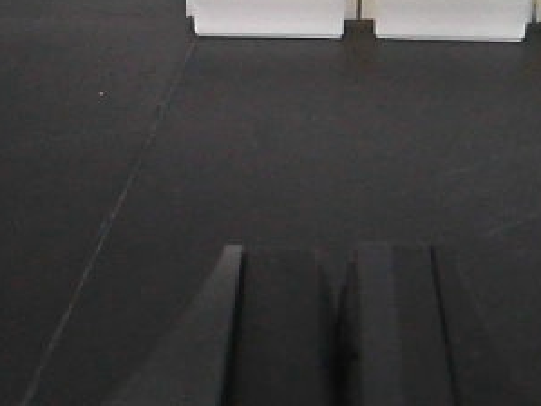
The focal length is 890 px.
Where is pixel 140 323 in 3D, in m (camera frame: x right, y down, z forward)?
(-0.058, 0.053, 0.421)

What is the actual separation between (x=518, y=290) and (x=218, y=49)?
36.6cm

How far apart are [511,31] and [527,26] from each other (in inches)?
1.77

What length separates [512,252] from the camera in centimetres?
46.4

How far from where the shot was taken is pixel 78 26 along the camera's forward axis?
2.531 feet

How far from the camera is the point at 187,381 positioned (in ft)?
0.30

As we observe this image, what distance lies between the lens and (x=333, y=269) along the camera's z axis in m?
0.46

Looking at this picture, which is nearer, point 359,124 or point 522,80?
point 359,124

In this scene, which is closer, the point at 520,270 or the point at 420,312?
the point at 420,312

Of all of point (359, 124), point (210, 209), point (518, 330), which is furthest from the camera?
point (359, 124)

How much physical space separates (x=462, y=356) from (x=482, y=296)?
0.35 metres

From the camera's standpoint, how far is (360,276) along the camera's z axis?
0.348ft

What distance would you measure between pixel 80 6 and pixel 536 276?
525 mm

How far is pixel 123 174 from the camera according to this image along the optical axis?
1.778ft

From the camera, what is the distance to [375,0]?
2.361ft

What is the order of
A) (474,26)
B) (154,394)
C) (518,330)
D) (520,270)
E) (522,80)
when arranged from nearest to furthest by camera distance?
1. (154,394)
2. (518,330)
3. (520,270)
4. (522,80)
5. (474,26)

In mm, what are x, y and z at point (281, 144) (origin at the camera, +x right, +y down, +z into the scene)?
(7, -37, 573)

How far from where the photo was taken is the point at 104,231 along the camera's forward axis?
0.49 m

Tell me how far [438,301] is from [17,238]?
1.349ft

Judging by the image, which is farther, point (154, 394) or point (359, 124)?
point (359, 124)

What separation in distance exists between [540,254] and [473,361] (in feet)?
1.28

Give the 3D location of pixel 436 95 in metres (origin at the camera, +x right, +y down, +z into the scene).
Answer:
(0.120, -0.077, 0.635)

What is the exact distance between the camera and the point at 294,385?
0.09 meters
